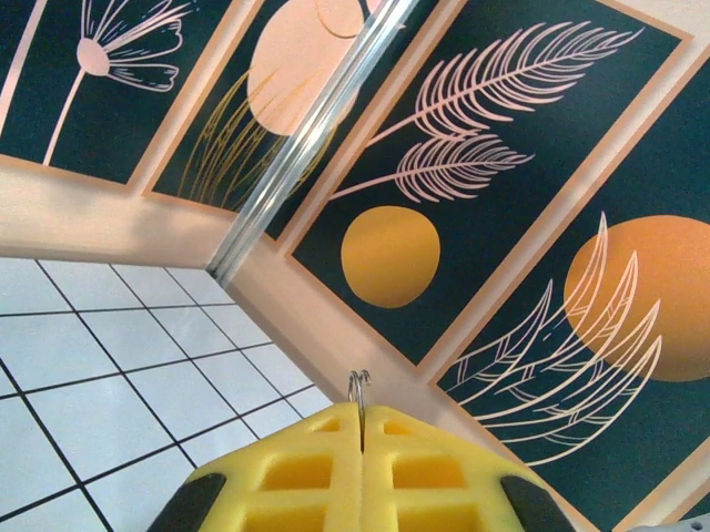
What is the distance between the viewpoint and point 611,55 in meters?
0.635

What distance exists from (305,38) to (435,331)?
0.508 m

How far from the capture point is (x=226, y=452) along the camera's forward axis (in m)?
0.462

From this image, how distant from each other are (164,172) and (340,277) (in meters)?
0.334

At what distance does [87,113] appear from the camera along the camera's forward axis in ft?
1.631

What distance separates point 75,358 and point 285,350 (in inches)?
15.58

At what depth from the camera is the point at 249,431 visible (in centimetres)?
51.2

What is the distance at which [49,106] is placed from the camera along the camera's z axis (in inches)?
18.20

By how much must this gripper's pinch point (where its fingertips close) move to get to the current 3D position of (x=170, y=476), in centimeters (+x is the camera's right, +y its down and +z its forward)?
(-16.7, 15.5, 30.2)

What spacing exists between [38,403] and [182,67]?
415 millimetres

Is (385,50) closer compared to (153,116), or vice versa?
(153,116)

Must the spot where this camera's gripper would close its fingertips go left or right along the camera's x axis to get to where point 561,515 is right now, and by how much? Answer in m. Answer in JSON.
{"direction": "right", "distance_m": 0.026}

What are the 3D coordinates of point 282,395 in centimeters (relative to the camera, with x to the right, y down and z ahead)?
(-10.0, 17.9, 62.0)

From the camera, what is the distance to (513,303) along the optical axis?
67.8 cm

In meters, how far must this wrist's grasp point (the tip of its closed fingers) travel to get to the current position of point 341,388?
0.711

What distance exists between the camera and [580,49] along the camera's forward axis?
2.137 feet

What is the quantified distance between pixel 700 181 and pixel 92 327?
0.795 metres

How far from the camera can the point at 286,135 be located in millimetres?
790

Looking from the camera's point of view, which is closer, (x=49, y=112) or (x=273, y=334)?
(x=49, y=112)

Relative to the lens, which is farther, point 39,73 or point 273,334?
point 273,334

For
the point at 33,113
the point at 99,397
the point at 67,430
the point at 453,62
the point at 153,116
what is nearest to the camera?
the point at 67,430

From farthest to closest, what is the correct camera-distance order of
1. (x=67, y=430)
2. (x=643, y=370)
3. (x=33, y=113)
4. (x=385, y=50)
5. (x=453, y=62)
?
(x=385, y=50)
(x=453, y=62)
(x=643, y=370)
(x=33, y=113)
(x=67, y=430)

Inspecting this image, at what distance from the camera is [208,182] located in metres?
0.715

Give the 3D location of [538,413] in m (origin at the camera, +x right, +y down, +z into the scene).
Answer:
(0.280, 0.219, 0.656)

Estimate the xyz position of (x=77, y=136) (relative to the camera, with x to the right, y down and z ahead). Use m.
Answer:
(-0.320, -0.153, 0.505)

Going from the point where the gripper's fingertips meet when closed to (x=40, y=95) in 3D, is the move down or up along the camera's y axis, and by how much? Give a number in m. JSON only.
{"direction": "up", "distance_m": 0.213}

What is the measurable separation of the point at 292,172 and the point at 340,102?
0.152 meters
